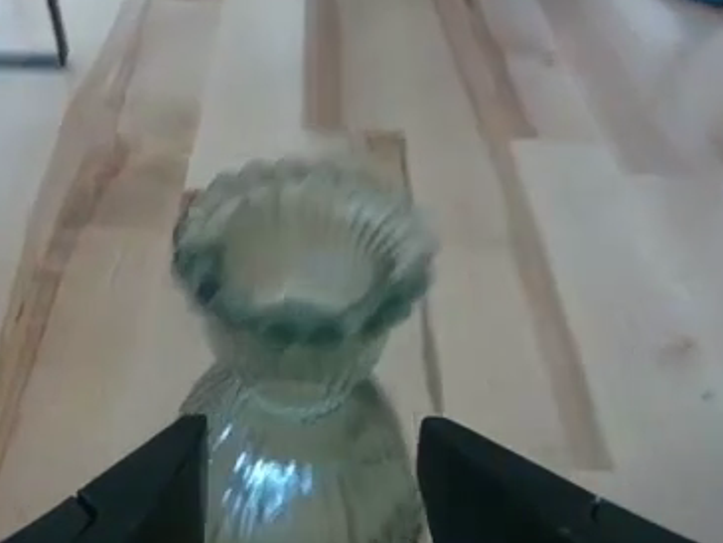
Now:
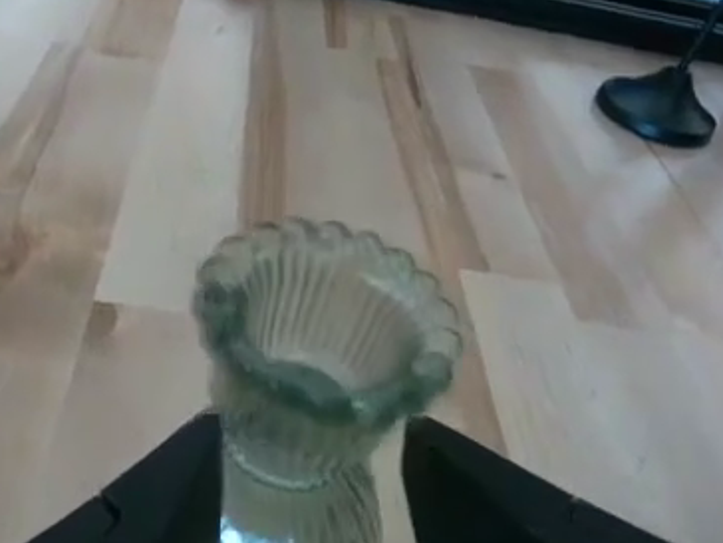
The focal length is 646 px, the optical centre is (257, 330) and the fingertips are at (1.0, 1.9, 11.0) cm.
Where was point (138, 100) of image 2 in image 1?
[205, 32]
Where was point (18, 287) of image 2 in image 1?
[121, 185]
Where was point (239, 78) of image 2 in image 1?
[296, 2]
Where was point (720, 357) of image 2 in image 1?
out of view
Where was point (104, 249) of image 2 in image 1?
[188, 152]
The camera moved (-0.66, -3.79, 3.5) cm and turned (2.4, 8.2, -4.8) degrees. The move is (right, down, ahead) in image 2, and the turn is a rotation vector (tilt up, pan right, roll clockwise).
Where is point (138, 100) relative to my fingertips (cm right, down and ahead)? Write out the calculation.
Match in image 1: (205, 32)
Lens distortion: small
Corrected for the turn = (205, 32) rotated by (-2.4, -8.2, 4.8) degrees = (136, 52)
Shift in y = 52 - 100 = -48 px
Pixels from centre = 52 - 330 = -278 px
Depth = (focal length * move down - pixels from centre * move ahead) / shift = (646 * (-3.79) - (-278) * 3.5) / (-48) = (-2448.34 - (-973)) / (-48) = -1475.34 / (-48) = 30.7 cm
Right of the camera = (x - centre x) * depth / focal length = (138 - 257) * 30.7 / 646 = -5.7 cm
Down from the camera = (y - centre y) * depth / focal length = (100 - 330) * 30.7 / 646 = -10.9 cm
Offset = (right, down, depth) - fingertips = (-5.7, -10.9, 30.7) - (1.0, 1.9, 11.0) = (-6.7, -12.8, 19.7) cm
If I closed now, would that point be between the fingertips? no
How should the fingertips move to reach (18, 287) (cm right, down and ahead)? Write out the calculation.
Match in image 1: (121, 185)
Lens distortion: small
Corrected for the turn = (121, 185) rotated by (-2.4, -8.2, 4.8) degrees = (35, 193)
Shift in y = 193 - 287 = -94 px
Pixels from centre = 193 - 330 = -137 px
Depth = (focal length * move down - pixels from centre * move ahead) / shift = (646 * (-3.79) - (-137) * 3.5) / (-94) = (-2448.34 - (-479.5)) / (-94) = -1968.84 / (-94) = 20.9 cm
Right of the camera = (x - centre x) * depth / focal length = (18 - 257) * 20.9 / 646 = -7.7 cm
Down from the camera = (y - centre y) * depth / focal length = (287 - 330) * 20.9 / 646 = -1.4 cm
Offset = (right, down, depth) - fingertips = (-7.7, -1.4, 20.9) - (1.0, 1.9, 11.0) = (-8.7, -3.3, 9.9) cm
If I closed now, would that point be between the fingertips? no
